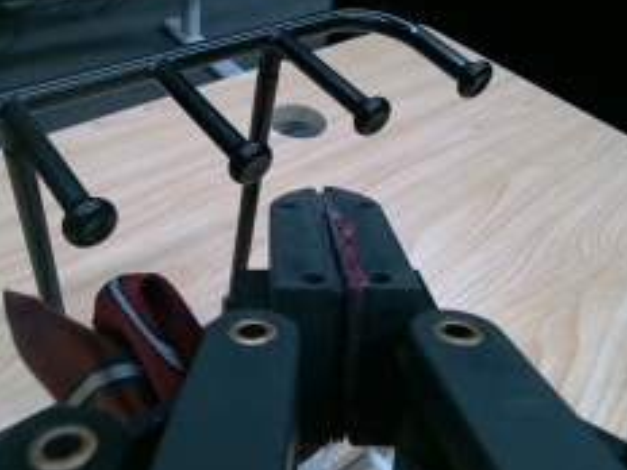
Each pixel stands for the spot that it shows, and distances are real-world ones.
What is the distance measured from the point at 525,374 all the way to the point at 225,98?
1.500 feet

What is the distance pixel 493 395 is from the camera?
0.209 feet

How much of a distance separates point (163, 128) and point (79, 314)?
0.183 metres

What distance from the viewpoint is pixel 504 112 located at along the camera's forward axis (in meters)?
0.543

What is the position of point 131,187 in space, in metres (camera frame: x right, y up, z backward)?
(-0.128, 0.033, -0.399)

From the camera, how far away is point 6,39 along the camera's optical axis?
5.442 feet

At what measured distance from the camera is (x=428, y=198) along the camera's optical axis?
17.35 inches

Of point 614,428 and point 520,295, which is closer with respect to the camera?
point 614,428

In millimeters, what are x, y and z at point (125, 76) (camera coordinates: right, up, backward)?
(-54, 45, -162)

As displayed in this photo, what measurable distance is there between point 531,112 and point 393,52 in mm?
145

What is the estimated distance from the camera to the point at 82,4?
1.874 m

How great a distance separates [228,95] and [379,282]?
43.7 centimetres

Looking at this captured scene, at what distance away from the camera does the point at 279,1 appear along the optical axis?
209.5 centimetres

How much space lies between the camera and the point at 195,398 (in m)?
0.061

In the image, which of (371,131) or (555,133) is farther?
(555,133)

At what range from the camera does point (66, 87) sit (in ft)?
0.501

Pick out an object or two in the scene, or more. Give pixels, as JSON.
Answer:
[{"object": "necktie", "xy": [101, 349]}]

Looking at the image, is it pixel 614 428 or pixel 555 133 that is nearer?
pixel 614 428
